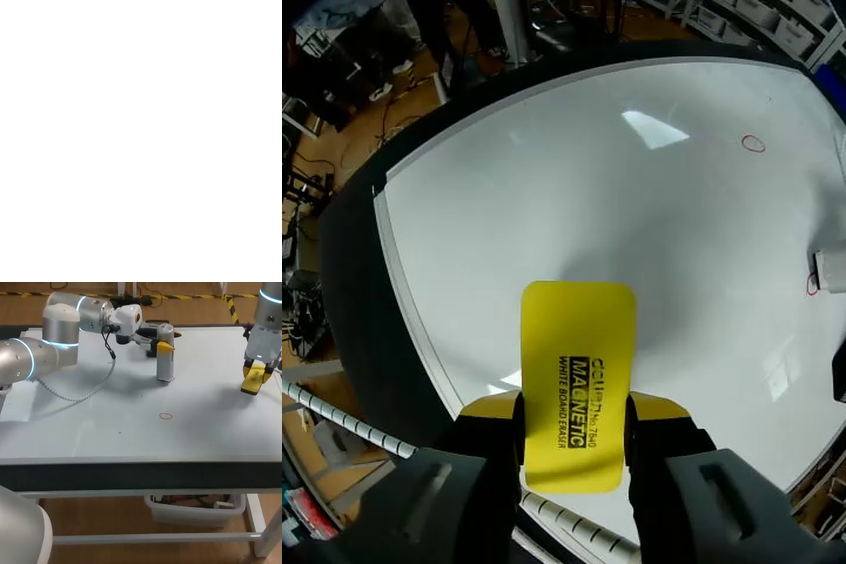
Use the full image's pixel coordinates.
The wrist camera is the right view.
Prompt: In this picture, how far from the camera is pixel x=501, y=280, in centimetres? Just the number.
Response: 17.7

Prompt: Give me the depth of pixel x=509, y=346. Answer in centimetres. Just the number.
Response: 17.1

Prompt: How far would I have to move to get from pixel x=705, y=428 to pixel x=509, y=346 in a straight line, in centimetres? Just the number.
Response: 17.3

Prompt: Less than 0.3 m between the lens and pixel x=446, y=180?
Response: Yes

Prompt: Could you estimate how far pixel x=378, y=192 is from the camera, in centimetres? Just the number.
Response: 19.8

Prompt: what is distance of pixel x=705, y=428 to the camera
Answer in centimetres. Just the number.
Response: 15.4

